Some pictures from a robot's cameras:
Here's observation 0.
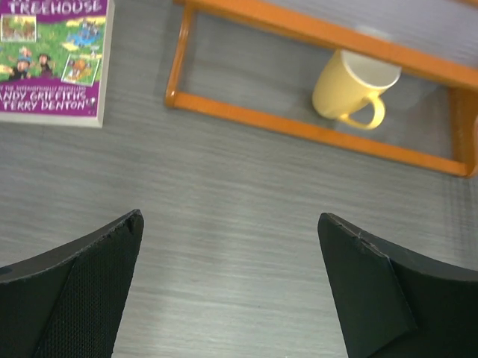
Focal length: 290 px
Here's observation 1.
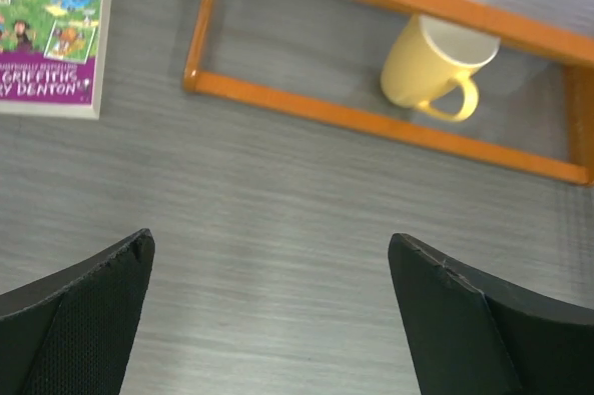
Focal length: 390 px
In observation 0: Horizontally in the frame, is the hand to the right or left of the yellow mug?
Left.

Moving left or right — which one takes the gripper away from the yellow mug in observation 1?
Left.

